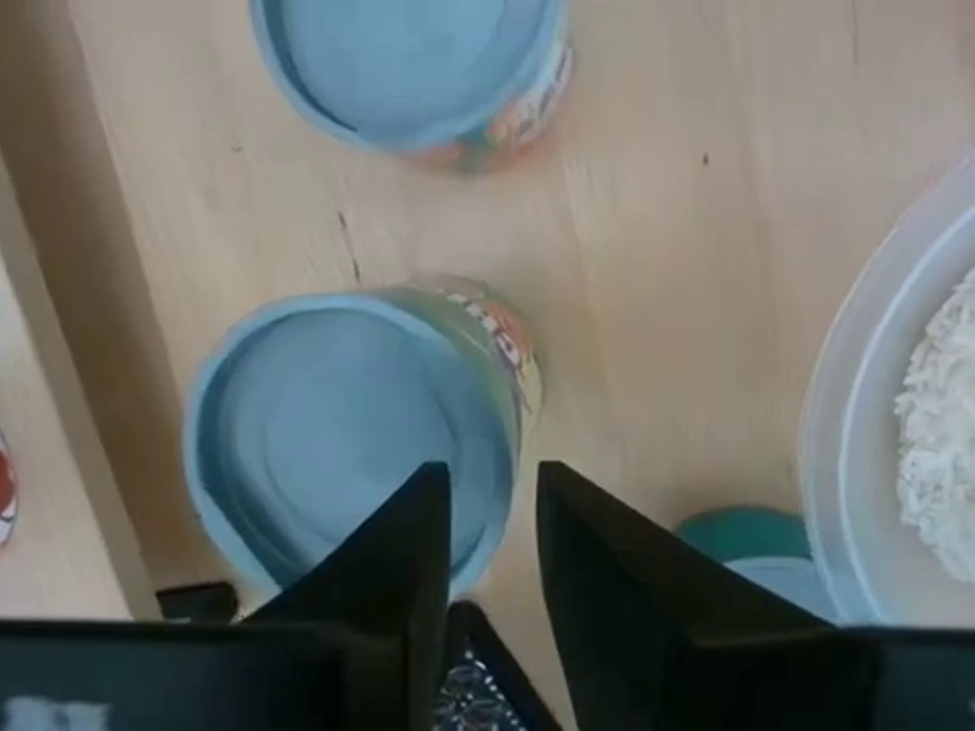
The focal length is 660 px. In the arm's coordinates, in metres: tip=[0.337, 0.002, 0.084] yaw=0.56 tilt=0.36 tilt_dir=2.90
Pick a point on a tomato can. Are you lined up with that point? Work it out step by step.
Tomato can: pixel (429, 80)
Going straight down, the gripper lands at: (500, 469)
Error right in the picture ≈ -0.019 m
Error up in the picture ≈ 0.078 m
Picture right, in the arm's axes = (cos(yaw), sin(yaw)) = (cos(0.56), sin(0.56)) = (0.847, 0.531)
Picture up, in the arm's axes = (-sin(yaw), cos(yaw)) = (-0.531, 0.847)
Move = error right × picture right + error up × picture up = -0.019 × (0.847, 0.531) + 0.078 × (-0.531, 0.847) = (-0.058, 0.056) m
Target = tip + move = (0.337, 0.002) + (-0.058, 0.056) = (0.279, 0.058) m
Distance to move = √((-0.058)² + 0.056²) = 0.081 m
Lined up (within 0.02 m)? 0.081 ≥ 0.02, so no
